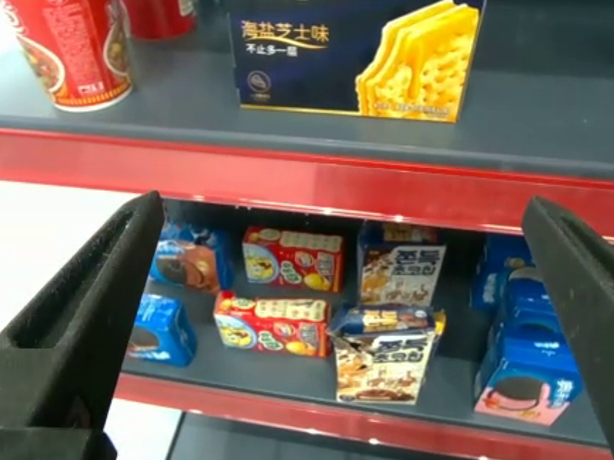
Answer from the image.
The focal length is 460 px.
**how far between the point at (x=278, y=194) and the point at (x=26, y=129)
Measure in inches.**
9.1

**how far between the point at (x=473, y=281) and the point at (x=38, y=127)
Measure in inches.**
24.3

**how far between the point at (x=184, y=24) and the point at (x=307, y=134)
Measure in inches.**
9.4

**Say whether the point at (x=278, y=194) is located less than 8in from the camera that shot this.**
No.

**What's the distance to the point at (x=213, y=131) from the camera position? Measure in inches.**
13.5

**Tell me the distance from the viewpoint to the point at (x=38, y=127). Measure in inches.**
15.1

